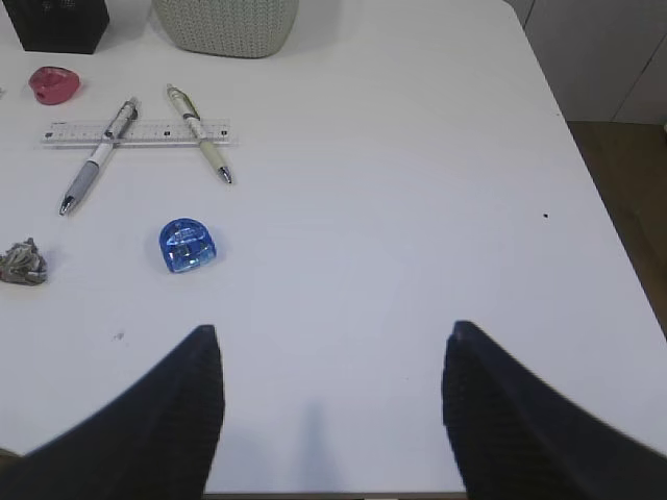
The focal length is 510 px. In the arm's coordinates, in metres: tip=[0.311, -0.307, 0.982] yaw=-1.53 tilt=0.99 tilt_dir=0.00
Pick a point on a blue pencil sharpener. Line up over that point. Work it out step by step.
Blue pencil sharpener: pixel (186, 242)
Where the gripper would land: (301, 467)
Gap right in the picture: about -0.088 m
Gap up in the picture: about 0.153 m
Picture right, in the arm's axes = (cos(yaw), sin(yaw)) = (cos(-1.53), sin(-1.53)) = (0.041, -0.999)
Picture up, in the arm's axes = (-sin(yaw), cos(yaw)) = (0.999, 0.041)
Move = gap right * picture right + gap up * picture up = -0.088 * (0.041, -0.999) + 0.153 * (0.999, 0.041) = (0.149, 0.094) m
Goal = tip + move = (0.311, -0.307) + (0.149, 0.094) = (0.460, -0.213) m
Distance to move = sqrt(0.149^2 + 0.094^2) = 0.176 m
Lined up before moving (within 0.02 m)? 0.176 >= 0.02, so no
